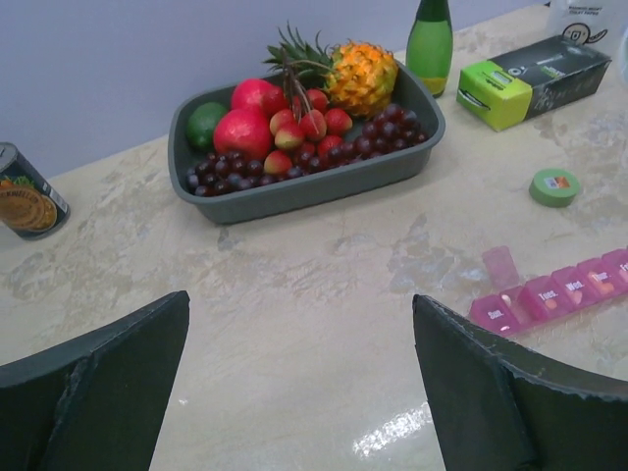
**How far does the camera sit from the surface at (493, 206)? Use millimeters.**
459 mm

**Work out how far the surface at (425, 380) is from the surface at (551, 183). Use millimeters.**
412 mm

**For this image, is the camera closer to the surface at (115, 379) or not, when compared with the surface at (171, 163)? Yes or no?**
yes

